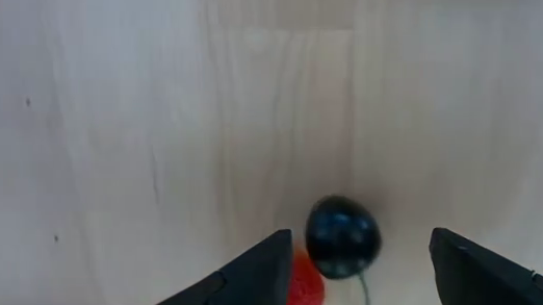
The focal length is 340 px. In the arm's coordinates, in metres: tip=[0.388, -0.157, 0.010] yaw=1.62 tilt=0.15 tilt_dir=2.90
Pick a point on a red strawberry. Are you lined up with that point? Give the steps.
Red strawberry: pixel (305, 288)
Where the gripper would land: (352, 242)
Offset right in the picture ≈ -0.017 m
Offset up in the picture ≈ -0.019 m
Picture right, in the arm's axes = (cos(yaw), sin(yaw)) = (cos(1.62), sin(1.62)) = (-0.049, 0.999)
Picture up, in the arm's axes = (-sin(yaw), cos(yaw)) = (-0.999, -0.049)
Move = offset right * picture right + offset up * picture up = -0.017 * (-0.049, 0.999) + (-0.019) * (-0.999, -0.049) = (0.020, -0.016) m
Target = tip + move = (0.388, -0.157) + (0.020, -0.016) = (0.408, -0.173) m
Length of the move = sqrt(0.020^2 + (-0.016)^2) = 0.026 m
Lined up (within 0.02 m)? 0.026 >= 0.02, so no
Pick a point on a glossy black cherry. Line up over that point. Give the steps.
Glossy black cherry: pixel (341, 237)
Where the gripper would land: (352, 242)
Offset right in the picture ≈ -0.004 m
Offset up in the picture ≈ 0.001 m
Picture right, in the arm's axes = (cos(yaw), sin(yaw)) = (cos(1.62), sin(1.62)) = (-0.049, 0.999)
Picture up, in the arm's axes = (-sin(yaw), cos(yaw)) = (-0.999, -0.049)
Move = offset right * picture right + offset up * picture up = -0.004 * (-0.049, 0.999) + 0.001 * (-0.999, -0.049) = (-0.001, -0.004) m
Target = tip + move = (0.388, -0.157) + (-0.001, -0.004) = (0.387, -0.161) m
Length of the move = sqrt((-0.001)^2 + (-0.004)^2) = 0.004 m
Lined up already (within 0.02 m)? 0.004 < 0.02, so yes
